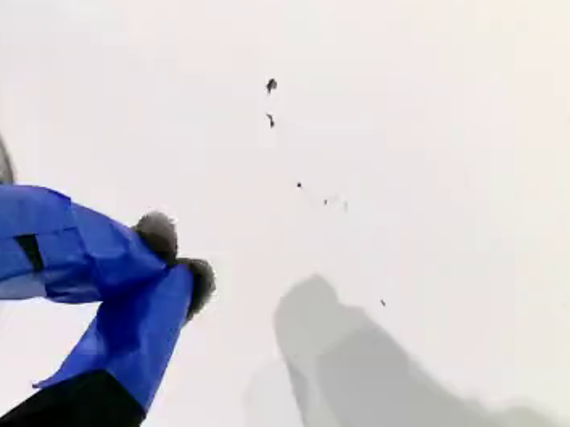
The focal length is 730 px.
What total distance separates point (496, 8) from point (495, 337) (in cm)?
5.1

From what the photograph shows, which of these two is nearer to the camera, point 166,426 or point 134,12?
point 166,426

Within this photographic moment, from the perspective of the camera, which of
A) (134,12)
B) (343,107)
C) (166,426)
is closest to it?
(343,107)

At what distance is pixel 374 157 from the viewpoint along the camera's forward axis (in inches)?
5.37

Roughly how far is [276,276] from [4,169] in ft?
0.813

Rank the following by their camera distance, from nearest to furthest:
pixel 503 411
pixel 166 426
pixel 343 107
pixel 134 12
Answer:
pixel 503 411 < pixel 343 107 < pixel 166 426 < pixel 134 12

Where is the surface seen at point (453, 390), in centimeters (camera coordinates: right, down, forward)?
(2.6, 2.7, 11.6)

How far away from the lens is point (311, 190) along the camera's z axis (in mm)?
151

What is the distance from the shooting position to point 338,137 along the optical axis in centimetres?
14.5

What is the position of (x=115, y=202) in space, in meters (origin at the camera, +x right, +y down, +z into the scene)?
(-0.056, -0.004, 0.236)

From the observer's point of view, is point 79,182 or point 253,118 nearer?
point 253,118

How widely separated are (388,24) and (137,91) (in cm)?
11.8

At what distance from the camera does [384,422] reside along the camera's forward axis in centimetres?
12.7

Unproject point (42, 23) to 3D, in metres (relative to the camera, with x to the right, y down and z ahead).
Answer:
(-0.117, -0.092, 0.345)

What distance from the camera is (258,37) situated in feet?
0.572

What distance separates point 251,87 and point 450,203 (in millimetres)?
71

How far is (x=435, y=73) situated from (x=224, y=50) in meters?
0.077

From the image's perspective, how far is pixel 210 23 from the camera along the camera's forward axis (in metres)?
0.196

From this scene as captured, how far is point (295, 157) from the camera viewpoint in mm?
156

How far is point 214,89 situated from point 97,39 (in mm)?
105

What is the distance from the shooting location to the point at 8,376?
1.001 ft

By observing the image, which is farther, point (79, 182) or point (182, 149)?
point (79, 182)

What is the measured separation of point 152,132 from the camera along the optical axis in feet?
0.718
